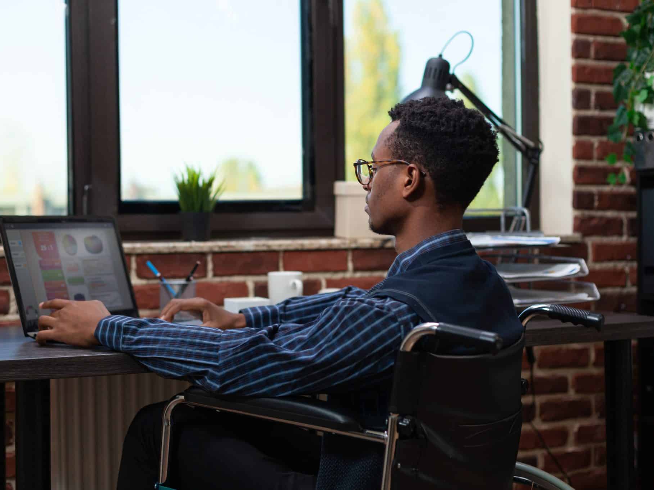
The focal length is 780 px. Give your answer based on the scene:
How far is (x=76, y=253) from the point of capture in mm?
1731

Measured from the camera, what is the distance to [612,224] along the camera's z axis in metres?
2.46

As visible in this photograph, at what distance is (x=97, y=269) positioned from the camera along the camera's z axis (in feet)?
5.78

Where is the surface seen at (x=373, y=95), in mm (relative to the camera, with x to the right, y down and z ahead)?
(145, -468, 2428)

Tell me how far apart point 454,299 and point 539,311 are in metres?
0.24

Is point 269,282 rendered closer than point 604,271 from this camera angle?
Yes

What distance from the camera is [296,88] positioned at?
2.37 meters

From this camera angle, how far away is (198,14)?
89.5 inches

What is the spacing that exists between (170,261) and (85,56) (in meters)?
0.62

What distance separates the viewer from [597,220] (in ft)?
8.02

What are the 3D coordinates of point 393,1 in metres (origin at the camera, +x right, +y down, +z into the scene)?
(0.21, -0.77, 2.45)

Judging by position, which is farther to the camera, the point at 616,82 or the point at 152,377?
the point at 616,82

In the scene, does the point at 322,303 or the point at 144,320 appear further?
the point at 322,303

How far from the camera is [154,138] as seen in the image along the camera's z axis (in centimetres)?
223

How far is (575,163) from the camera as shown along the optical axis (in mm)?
2422

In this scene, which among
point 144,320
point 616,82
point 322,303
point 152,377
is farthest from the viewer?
point 616,82

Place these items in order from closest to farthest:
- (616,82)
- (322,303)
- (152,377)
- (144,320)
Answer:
(144,320) < (322,303) < (152,377) < (616,82)

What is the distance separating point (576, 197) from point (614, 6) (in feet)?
2.03

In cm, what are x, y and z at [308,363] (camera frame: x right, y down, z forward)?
(-3, 18, 115)

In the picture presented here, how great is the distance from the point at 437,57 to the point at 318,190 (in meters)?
0.57

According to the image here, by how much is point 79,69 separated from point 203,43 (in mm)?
362

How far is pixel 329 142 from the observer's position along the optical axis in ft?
7.78

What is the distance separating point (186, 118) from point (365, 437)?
4.59 ft
